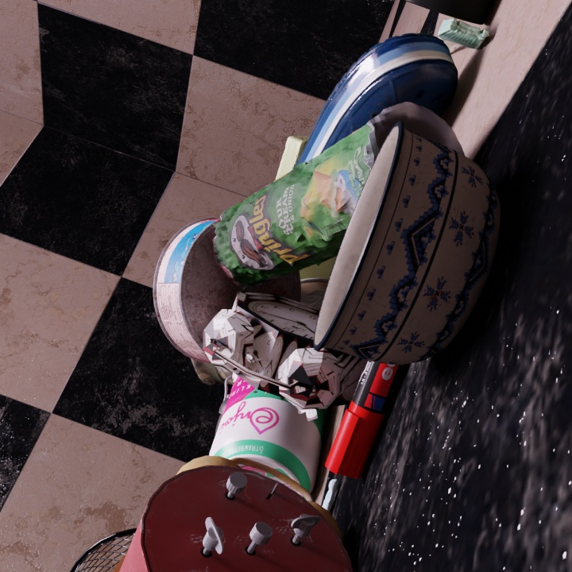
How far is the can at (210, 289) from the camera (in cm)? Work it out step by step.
Opposite edges: (181, 353), (295, 274)
Real span across the line of sight ≈ 12.1 cm
Span in the image = √((295 - 181)² + (353 - 274)²) = 139 px
Focal length ≈ 730 px
Distance = focal length · real span / span in the image = 730 · 12.1 / 139 = 63.5 cm
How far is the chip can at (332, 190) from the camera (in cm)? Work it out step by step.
Opposite edges: (223, 269), (448, 127)
Real span across the line of sight ≈ 18.6 cm
Span in the image = √((448 - 223)² + (269 - 127)²) = 266 px
Distance = focal length · real span / span in the image = 730 · 18.6 / 266 = 51.0 cm
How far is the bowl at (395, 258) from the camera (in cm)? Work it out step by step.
Opposite edges: (458, 151), (374, 361)
Real span across the line of sight ≈ 10.9 cm
Span in the image = √((458 - 374)² + (361 - 151)²) = 226 px
Distance = focal length · real span / span in the image = 730 · 10.9 / 226 = 35.2 cm
